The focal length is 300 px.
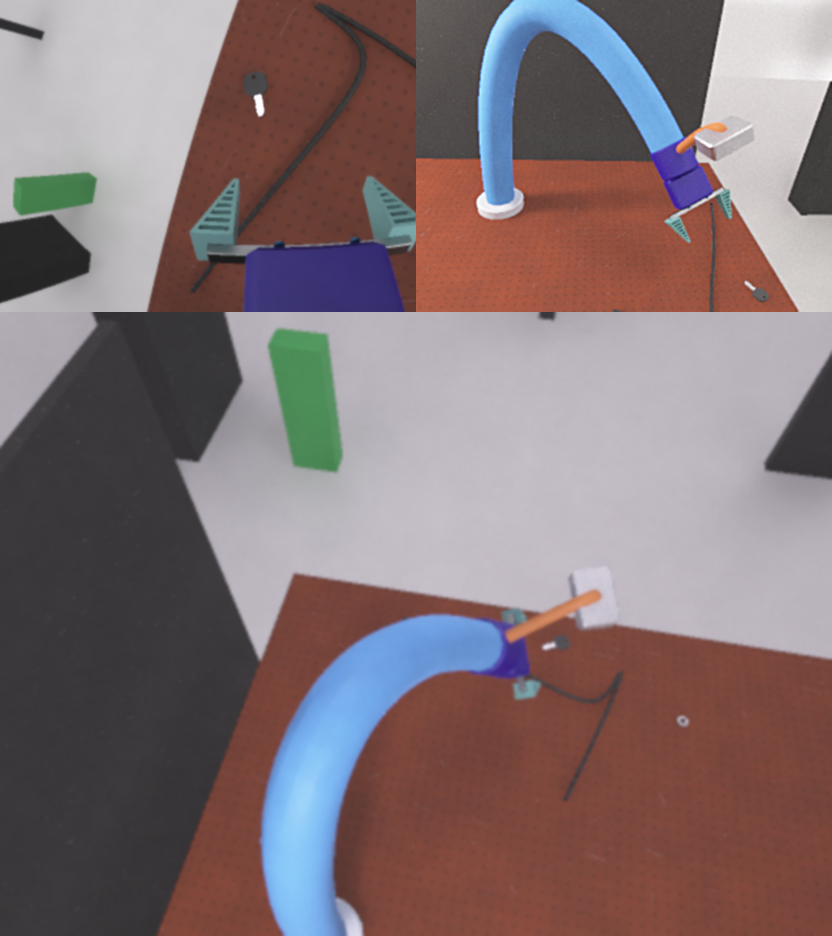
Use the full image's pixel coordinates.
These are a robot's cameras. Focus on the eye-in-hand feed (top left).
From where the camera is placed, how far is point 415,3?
191 millimetres

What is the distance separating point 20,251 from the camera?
59.52 inches

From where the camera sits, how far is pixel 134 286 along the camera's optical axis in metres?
1.622

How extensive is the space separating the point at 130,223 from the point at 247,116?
1440 millimetres

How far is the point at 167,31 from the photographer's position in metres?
1.382

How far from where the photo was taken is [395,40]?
205 millimetres

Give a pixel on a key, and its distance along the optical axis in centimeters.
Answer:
(256, 88), 27.2 centimeters

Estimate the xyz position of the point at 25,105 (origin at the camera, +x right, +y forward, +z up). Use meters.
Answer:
(-1.562, 2.186, 0.352)

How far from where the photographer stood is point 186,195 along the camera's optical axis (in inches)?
12.77

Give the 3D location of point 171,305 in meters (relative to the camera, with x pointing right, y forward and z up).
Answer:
(-0.052, 0.352, -0.192)

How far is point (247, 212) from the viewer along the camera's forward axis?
28.9 centimetres

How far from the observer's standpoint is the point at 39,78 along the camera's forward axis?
205.8cm
